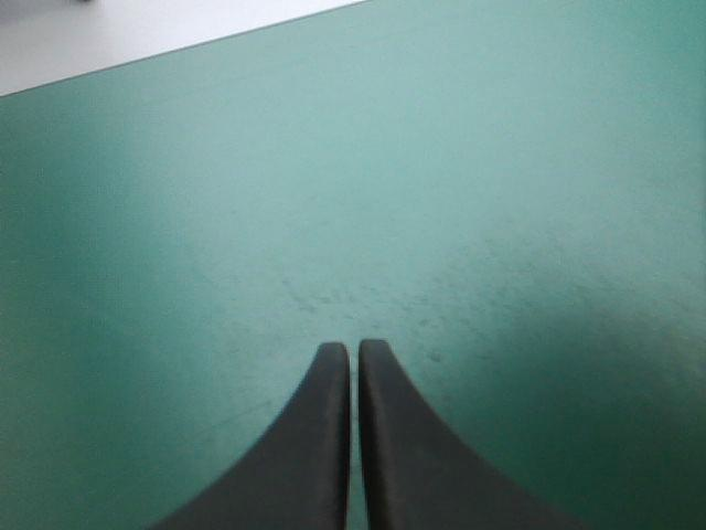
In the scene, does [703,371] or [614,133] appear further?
[614,133]

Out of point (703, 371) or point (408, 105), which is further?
point (408, 105)

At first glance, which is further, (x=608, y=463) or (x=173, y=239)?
(x=173, y=239)

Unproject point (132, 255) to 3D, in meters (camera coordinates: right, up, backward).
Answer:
(-0.158, -0.013, -0.403)

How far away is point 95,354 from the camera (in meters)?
0.365

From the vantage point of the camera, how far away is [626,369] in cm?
35.5

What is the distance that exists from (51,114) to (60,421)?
0.857 feet

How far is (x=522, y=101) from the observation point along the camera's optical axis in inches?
18.76

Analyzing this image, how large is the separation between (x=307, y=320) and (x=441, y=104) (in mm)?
231

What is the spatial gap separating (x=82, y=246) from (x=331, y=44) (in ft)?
0.940

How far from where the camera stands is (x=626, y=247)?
39.8 cm

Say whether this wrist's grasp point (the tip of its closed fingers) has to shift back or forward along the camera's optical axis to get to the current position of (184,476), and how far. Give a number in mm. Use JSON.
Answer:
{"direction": "forward", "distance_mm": 210}

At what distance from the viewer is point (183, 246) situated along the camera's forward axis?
409mm

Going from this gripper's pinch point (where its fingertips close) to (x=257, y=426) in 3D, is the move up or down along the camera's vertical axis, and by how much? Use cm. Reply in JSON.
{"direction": "down", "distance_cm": 8.8}

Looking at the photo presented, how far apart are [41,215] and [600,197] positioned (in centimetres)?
42.5

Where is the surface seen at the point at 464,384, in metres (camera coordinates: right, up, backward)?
(0.075, -0.095, -0.353)

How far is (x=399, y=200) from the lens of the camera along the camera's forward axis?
435 mm

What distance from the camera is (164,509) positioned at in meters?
0.321

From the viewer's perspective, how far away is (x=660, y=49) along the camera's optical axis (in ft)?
1.669

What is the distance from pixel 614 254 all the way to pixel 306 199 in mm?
233

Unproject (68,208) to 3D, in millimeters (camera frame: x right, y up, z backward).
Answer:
(-214, 23, -421)

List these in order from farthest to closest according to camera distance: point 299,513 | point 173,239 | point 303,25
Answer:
1. point 303,25
2. point 173,239
3. point 299,513

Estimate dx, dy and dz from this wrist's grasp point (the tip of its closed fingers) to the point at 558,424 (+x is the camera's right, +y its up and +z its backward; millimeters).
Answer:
(128, -84, -220)

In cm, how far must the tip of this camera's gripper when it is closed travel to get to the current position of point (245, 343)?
26.7

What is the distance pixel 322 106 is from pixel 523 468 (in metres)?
0.325

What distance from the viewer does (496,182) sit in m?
0.434

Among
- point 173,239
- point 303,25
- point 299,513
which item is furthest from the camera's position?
point 303,25
